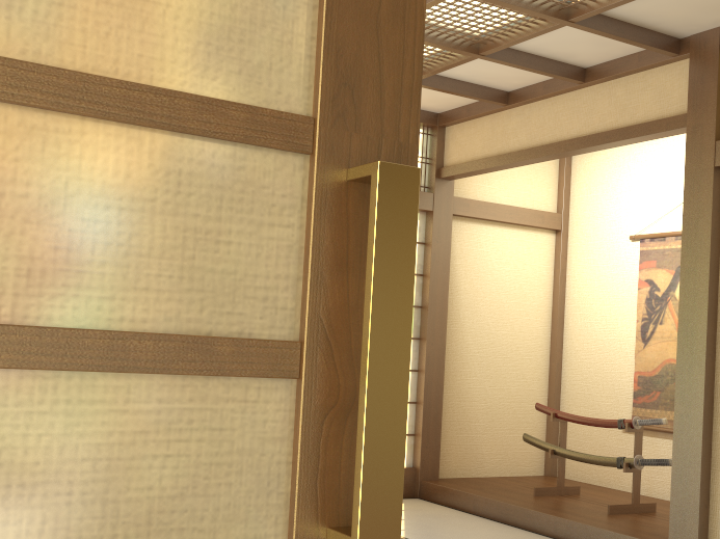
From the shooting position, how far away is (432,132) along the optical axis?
7.35m

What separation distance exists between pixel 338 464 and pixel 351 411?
44 mm

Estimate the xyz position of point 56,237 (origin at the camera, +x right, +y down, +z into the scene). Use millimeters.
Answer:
(-212, -23, 634)

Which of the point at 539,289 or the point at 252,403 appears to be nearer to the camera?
the point at 252,403

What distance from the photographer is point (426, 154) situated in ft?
24.1

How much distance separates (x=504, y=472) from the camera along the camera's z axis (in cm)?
763

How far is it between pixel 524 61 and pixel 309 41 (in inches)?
206

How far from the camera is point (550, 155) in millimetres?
6263

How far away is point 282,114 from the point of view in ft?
2.39

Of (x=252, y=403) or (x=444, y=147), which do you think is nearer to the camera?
(x=252, y=403)

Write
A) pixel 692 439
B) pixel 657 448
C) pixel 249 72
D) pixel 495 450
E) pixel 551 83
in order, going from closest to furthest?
pixel 249 72 → pixel 692 439 → pixel 551 83 → pixel 657 448 → pixel 495 450

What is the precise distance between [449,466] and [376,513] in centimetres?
680

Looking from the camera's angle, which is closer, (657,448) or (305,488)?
(305,488)

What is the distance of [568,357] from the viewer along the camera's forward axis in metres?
7.86

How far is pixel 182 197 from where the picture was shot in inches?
27.0

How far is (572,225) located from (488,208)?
884 millimetres

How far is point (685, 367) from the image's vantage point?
5.15 meters

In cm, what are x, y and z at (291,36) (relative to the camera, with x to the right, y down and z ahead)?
(-6, -19, 74)

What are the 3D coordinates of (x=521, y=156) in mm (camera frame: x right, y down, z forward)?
(1112, -782, 6504)

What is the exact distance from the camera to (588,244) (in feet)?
25.6

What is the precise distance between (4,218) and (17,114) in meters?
0.07

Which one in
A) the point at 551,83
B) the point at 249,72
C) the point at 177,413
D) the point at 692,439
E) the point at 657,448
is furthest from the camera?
the point at 657,448

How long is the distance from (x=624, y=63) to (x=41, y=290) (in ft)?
18.3
